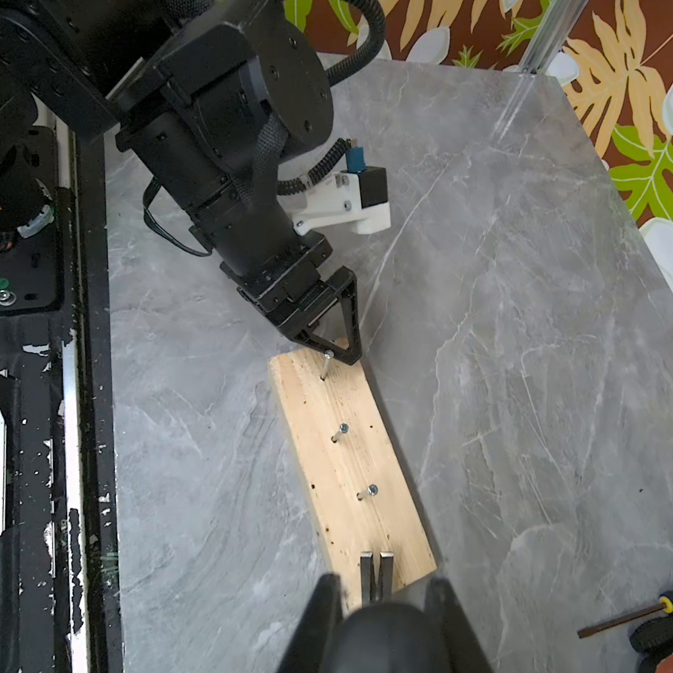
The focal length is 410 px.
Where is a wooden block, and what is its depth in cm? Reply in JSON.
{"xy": [375, 524], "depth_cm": 33.4}
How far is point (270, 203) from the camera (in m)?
0.272
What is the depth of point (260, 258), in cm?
29.3
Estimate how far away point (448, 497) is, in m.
0.393
